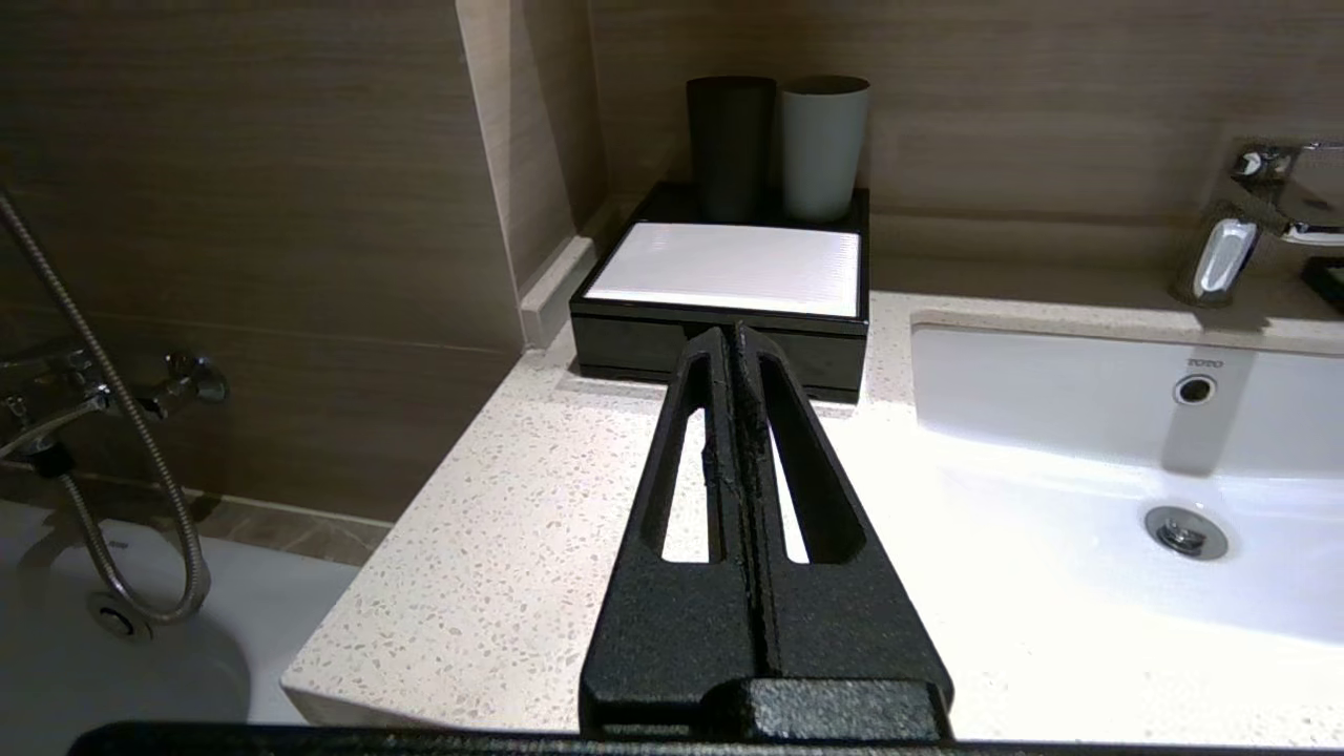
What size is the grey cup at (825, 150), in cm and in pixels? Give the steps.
Actual span ≈ 12.7 cm
Edge pixels: (825, 76), (825, 222)
Span in pixels = 222 - 76 = 146 px
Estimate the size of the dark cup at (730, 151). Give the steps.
Actual span ≈ 12.0 cm
Edge pixels: (730, 77), (730, 222)
Span in pixels = 222 - 77 = 145 px
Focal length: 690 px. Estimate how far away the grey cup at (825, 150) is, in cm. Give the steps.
Depth = focal length × actual span / span in pixels = 690 × 12.7 / 146 = 60.0 cm
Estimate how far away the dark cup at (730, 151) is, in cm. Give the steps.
Depth = focal length × actual span / span in pixels = 690 × 12.0 / 145 = 57.1 cm
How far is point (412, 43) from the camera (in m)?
0.452
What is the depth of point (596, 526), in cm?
41.6
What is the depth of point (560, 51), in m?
0.591
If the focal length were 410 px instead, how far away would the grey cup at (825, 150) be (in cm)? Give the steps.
Depth = focal length × actual span / span in pixels = 410 × 12.7 / 146 = 35.7 cm
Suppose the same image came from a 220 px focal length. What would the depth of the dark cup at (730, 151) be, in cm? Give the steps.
Depth = focal length × actual span / span in pixels = 220 × 12.0 / 145 = 18.2 cm
